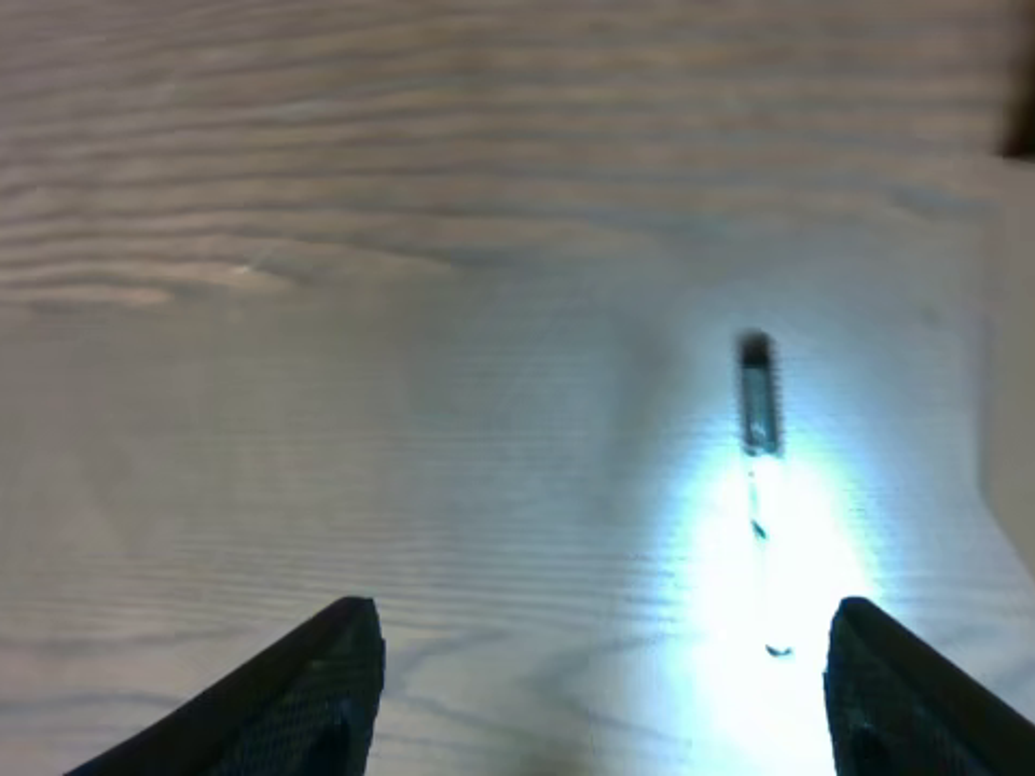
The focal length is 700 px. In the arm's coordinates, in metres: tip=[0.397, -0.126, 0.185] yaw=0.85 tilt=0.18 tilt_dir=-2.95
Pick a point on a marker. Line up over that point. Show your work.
Marker: pixel (755, 397)
Spot straight below the gripper: (663, 309)
Error right in the picture ≈ 0.038 m
Error up in the picture ≈ -0.034 m
Picture right, in the arm's axes = (cos(yaw), sin(yaw)) = (cos(0.85), sin(0.85)) = (0.660, 0.751)
Picture up, in the arm's axes = (-sin(yaw), cos(yaw)) = (-0.751, 0.660)
Move = error right · picture right + error up · picture up = 0.038 · (0.660, 0.751) + (-0.034) · (-0.751, 0.660) = (0.051, 0.006) m
Goal = tip + move = (0.397, -0.126) + (0.051, 0.006) = (0.448, -0.120) m
Length of the move = √(0.051² + 0.006²) = 0.051 m
Lined up already (within 0.02 m)? 0.051 ≥ 0.02, so no
